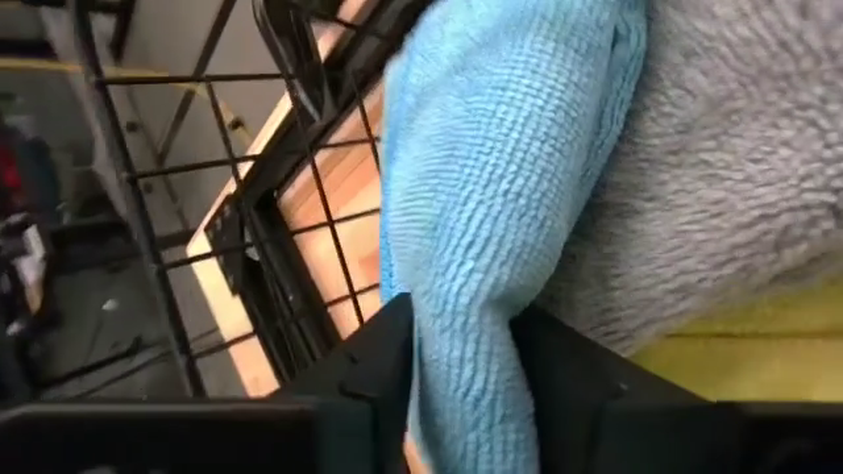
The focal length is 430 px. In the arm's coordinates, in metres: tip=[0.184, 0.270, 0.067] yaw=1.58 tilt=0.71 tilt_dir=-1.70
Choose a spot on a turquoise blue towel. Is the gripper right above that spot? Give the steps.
Turquoise blue towel: at (460, 356)
Where the gripper would land: (573, 254)
Gap right in the image ≈ 0.018 m (measured in the arm's xy plane; from this camera angle, the point appears left of the landing spot)
Gap up in the image ≈ 0.007 m (measured in the arm's xy plane; from this camera angle, the point appears below the landing spot)
Image right, in the arm's axes = (cos(yaw), sin(yaw)) = (cos(1.58), sin(1.58)) = (-0.009, 1.000)
Image up, in the arm's axes = (-sin(yaw), cos(yaw)) = (-1.000, -0.009)
Move = gap right * image right + gap up * image up = 0.018 * (-0.009, 1.000) + 0.007 * (-1.000, -0.009) = (-0.007, 0.018) m
Goal = tip + move = (0.184, 0.270) + (-0.007, 0.018) = (0.177, 0.288) m
Length of the move = sqrt((-0.007)^2 + 0.018^2) = 0.019 m
Lined up (within 0.02 m)? 0.019 < 0.02, so yes
